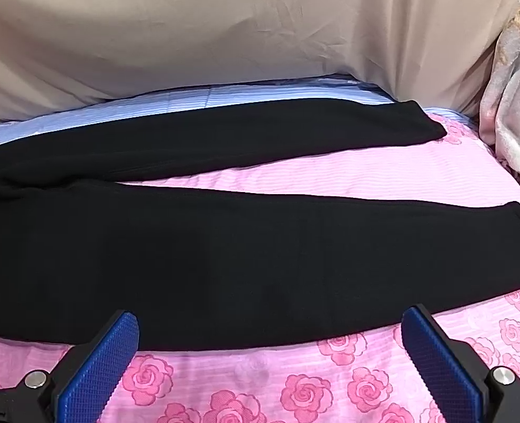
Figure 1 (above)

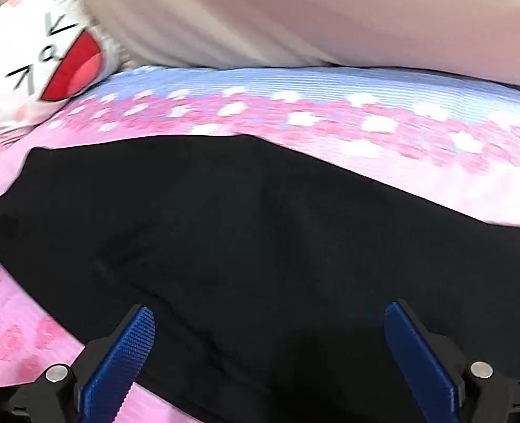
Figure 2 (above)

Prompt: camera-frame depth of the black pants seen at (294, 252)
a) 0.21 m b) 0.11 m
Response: a

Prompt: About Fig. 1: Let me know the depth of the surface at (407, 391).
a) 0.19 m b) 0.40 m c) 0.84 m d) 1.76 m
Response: a

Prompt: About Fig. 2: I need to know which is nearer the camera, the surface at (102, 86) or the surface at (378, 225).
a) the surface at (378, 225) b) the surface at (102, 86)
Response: a

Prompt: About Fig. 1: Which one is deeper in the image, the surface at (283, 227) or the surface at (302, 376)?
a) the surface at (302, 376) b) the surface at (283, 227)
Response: b

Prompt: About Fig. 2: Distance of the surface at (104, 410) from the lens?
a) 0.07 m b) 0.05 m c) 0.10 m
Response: a

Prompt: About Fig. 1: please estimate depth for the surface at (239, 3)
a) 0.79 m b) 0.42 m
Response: b

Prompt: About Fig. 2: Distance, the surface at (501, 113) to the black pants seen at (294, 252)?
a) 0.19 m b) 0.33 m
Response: b

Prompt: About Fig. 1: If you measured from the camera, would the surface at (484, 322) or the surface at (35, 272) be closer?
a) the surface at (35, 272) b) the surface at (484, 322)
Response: b

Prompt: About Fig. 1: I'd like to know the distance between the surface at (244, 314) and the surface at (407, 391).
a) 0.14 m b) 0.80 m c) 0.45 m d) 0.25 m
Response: a

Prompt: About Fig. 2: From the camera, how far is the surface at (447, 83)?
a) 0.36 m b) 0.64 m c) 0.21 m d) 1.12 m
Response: a

